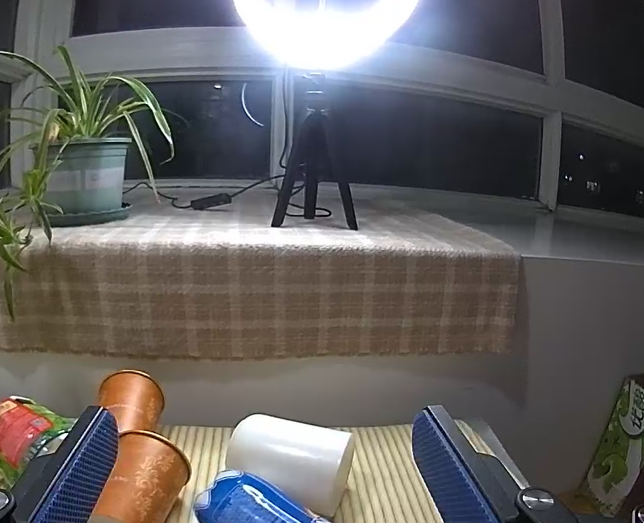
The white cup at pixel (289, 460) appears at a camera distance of 12 in.
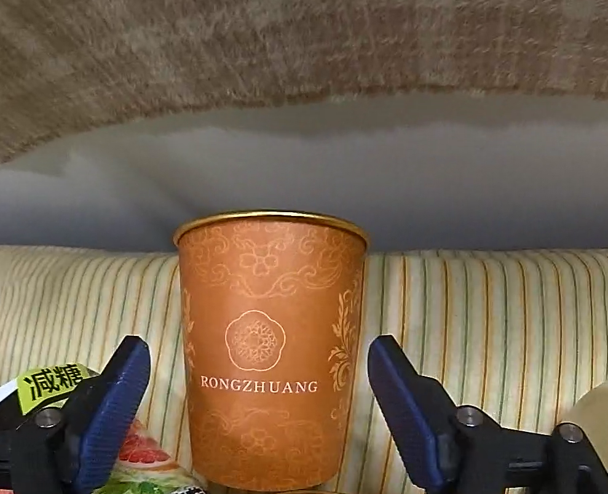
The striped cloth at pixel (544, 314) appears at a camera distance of 5 in.
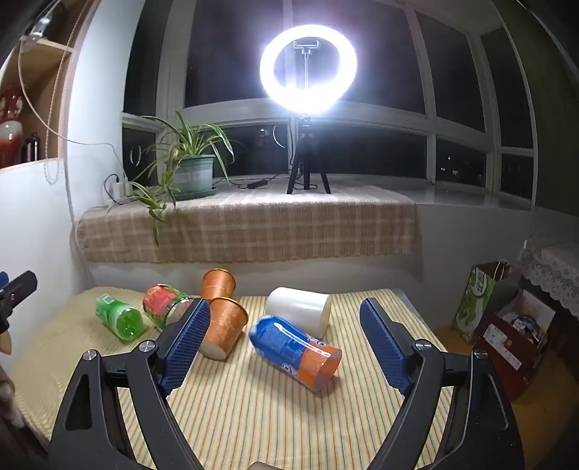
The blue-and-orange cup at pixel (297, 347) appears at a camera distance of 10 in.
